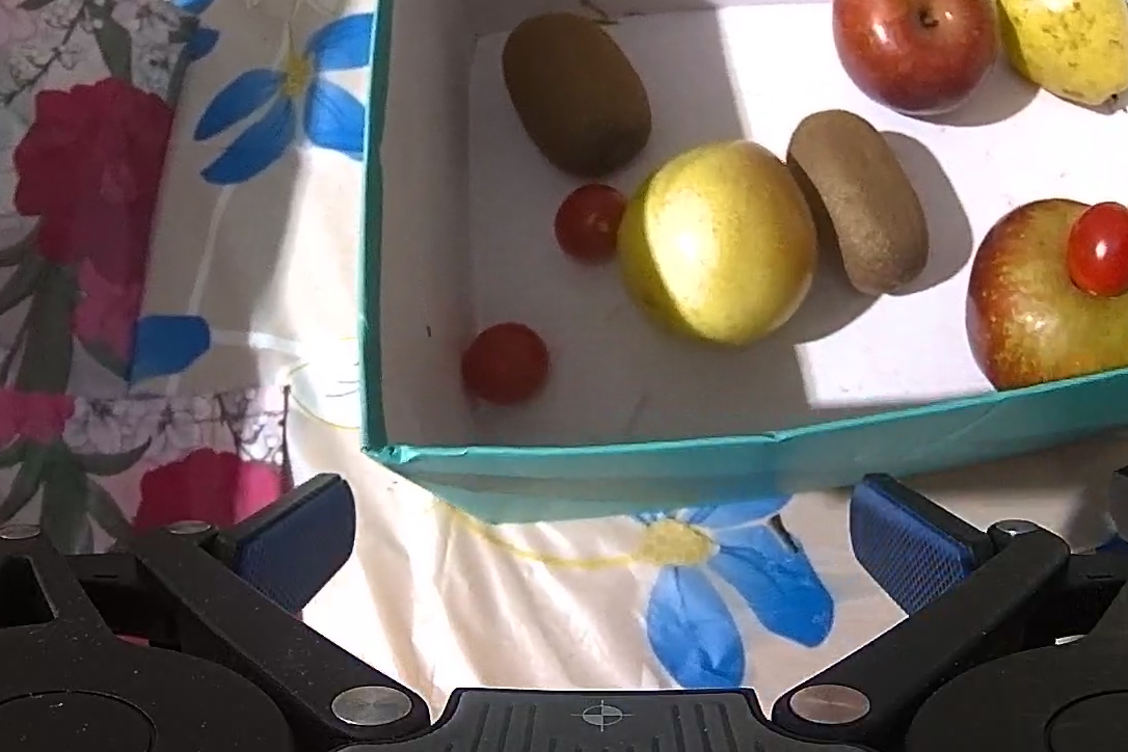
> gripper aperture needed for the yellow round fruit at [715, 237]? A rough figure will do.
Roughly 2 in.
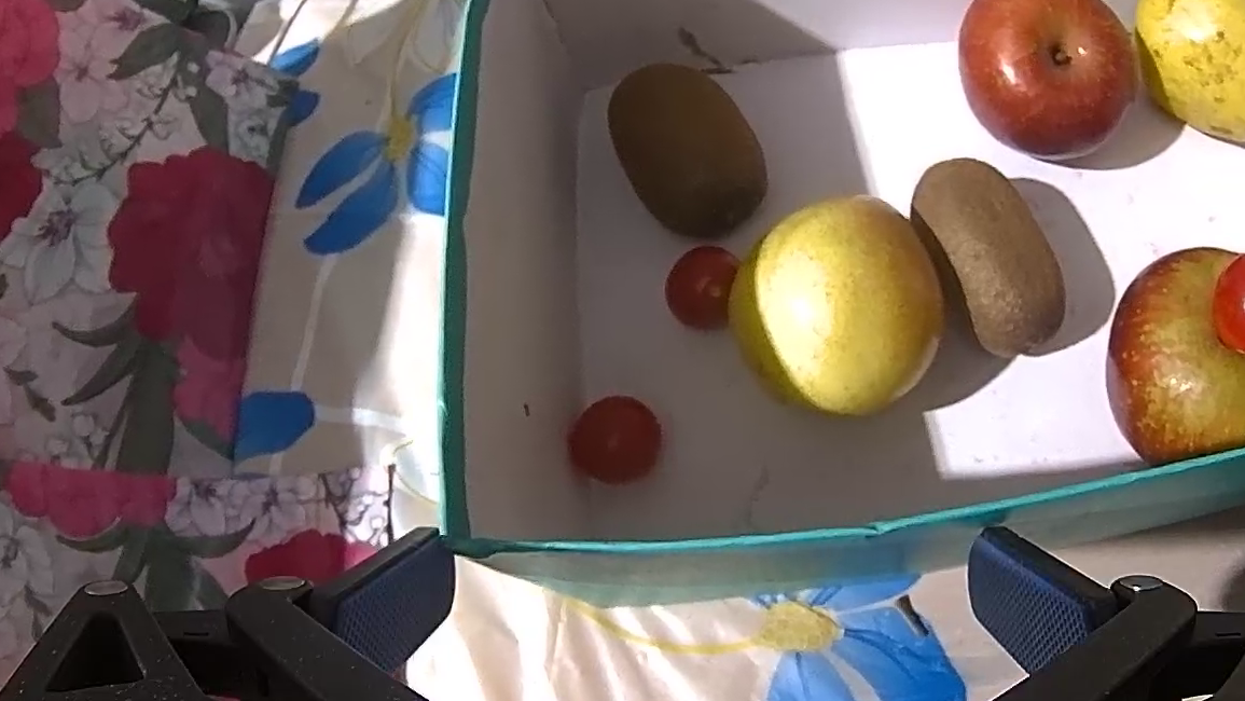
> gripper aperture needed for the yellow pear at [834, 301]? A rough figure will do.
Roughly 2 in.
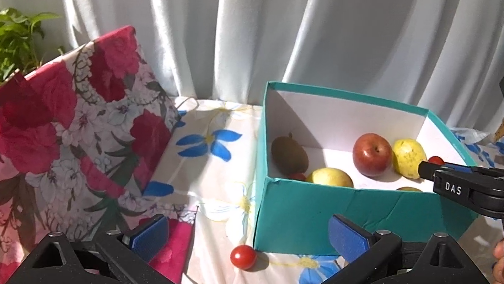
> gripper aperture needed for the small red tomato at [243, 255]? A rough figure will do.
Roughly 1 in.
